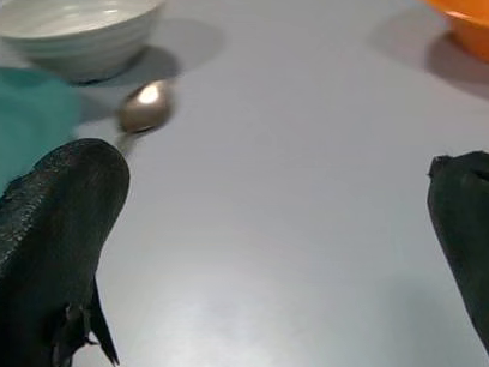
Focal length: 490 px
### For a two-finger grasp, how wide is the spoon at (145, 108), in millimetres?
~30 mm

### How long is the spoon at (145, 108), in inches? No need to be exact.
~2 in

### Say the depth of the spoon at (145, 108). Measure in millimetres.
~358 mm

